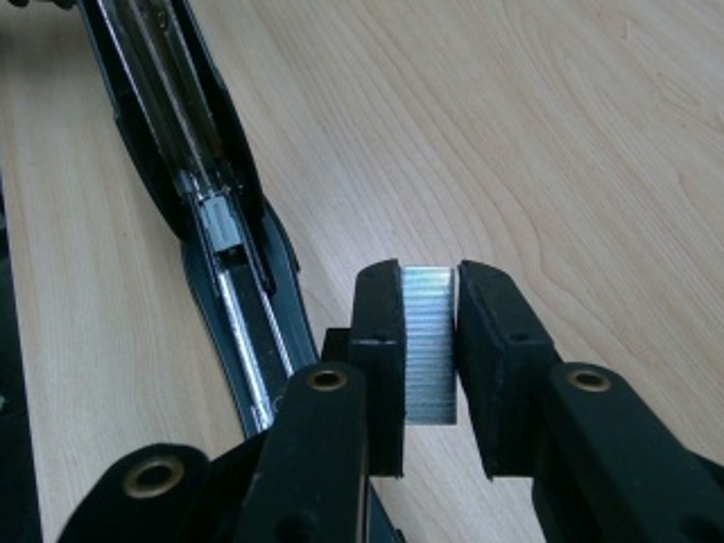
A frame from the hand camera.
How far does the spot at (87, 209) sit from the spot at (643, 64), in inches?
About 14.3 inches.
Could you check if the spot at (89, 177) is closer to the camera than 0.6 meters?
Yes.
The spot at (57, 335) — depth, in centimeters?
About 24.5 centimeters.
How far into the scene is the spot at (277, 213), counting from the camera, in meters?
About 0.276 meters.
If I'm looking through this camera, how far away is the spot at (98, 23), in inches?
About 7.5 inches.
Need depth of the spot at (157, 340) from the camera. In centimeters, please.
About 24.2 centimeters.
